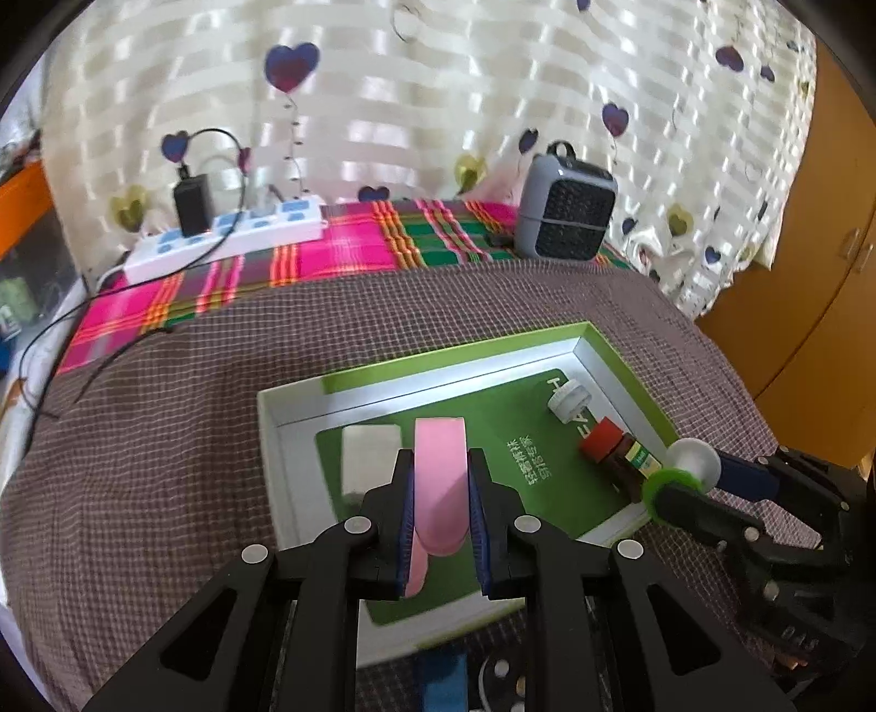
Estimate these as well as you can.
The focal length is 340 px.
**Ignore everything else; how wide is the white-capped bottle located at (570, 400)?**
2.7 cm

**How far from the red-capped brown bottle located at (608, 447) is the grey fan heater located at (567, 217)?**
25.5 cm

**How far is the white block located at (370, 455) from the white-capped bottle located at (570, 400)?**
12.9 cm

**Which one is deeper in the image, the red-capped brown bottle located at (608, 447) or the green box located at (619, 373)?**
the green box

